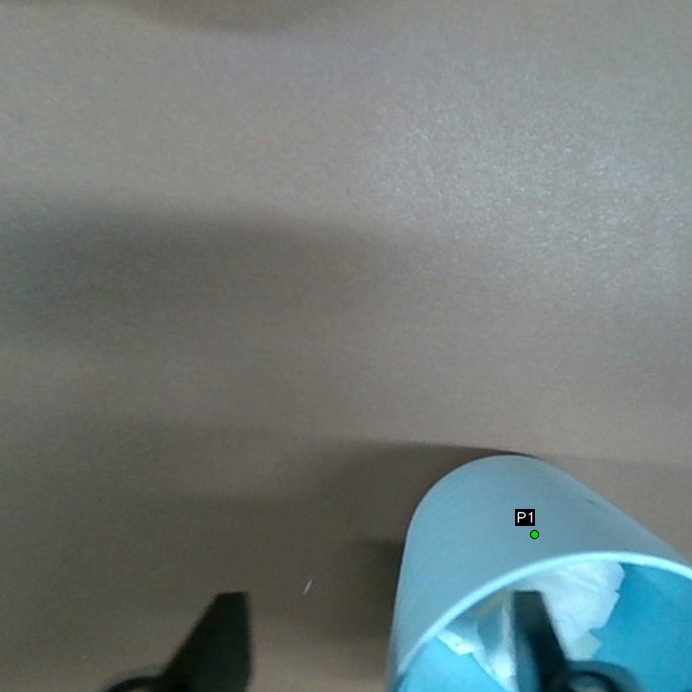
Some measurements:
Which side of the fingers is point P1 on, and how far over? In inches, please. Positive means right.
+1.2

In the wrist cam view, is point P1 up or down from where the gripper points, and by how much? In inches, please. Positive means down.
-1.3

